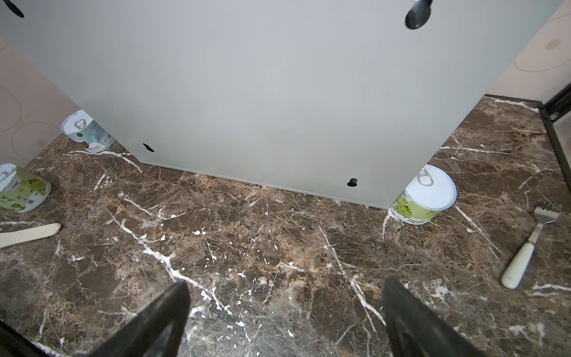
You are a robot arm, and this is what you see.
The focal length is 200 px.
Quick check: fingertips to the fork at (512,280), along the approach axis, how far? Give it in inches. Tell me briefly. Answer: Estimated 4.8 inches.
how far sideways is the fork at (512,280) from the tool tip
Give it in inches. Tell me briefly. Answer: Just about 12.6 inches right.
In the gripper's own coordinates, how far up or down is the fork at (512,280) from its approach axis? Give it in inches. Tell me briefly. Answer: Move the gripper 6.3 inches down.
